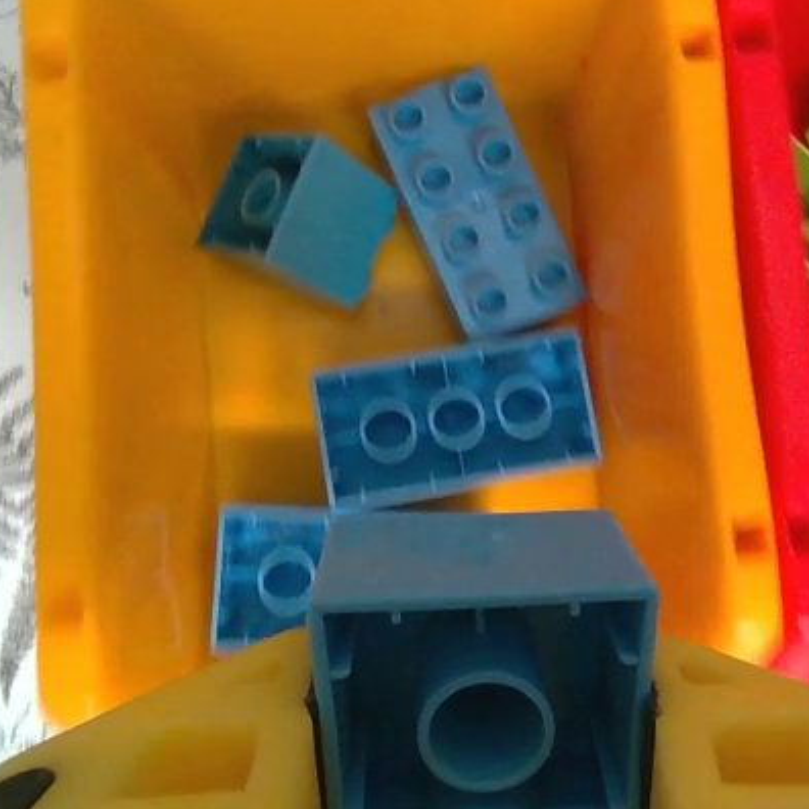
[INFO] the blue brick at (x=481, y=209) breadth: 3.1 centimeters
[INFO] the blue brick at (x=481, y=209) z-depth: 19.1 centimeters
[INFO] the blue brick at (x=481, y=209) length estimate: 6.3 centimeters
